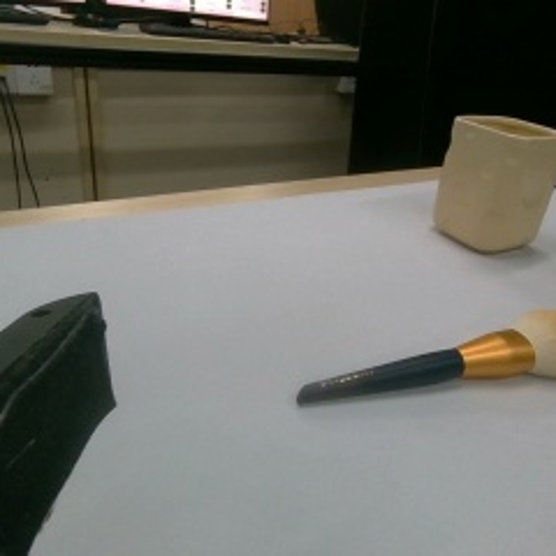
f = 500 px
**If the cup were knocked straight sideways toward the closer of the photo's left and right edges, which edge would it head for, right or left?**
right

**With y growing downward, would a filter keeping objects whose y is smaller than the y of the cup keep the gold ferrule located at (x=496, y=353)?**
no

**Is it false that the cup is smaller than the gold ferrule in real life?**
yes

**Would recording the width of the gold ferrule in place of the width of the cup overestimate or underestimate the true width of the cup?**
underestimate

